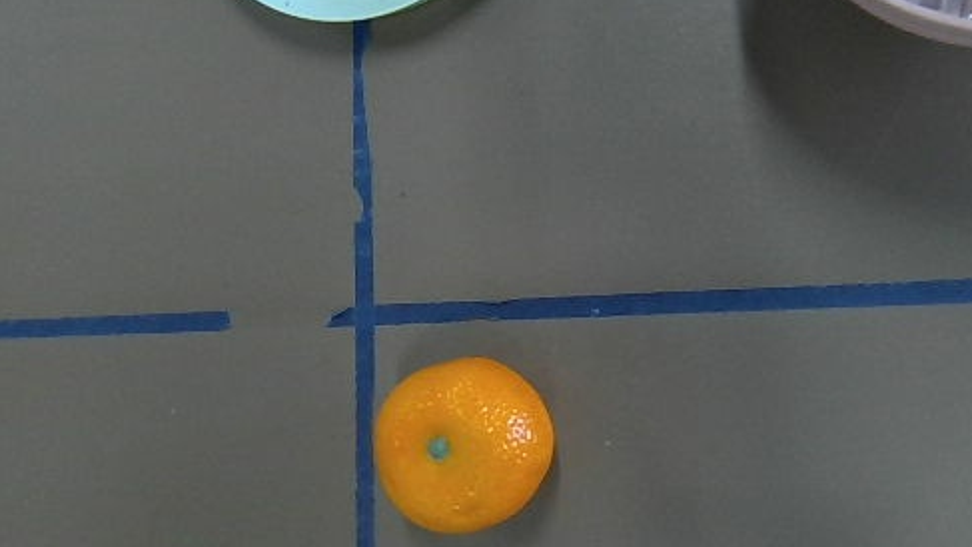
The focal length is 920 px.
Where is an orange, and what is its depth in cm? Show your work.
Pixel: (462, 426)
Opposite edges: (378, 466), (551, 423)
Span in the image = √((551 - 378)² + (466 - 423)²) = 178 px
True span ≈ 7.4 cm
Distance = focal length · true span / span in the image = 920 · 7.4 / 178 = 38.2 cm
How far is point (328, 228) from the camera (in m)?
0.450
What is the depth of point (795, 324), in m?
0.398
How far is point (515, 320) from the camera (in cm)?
42.6
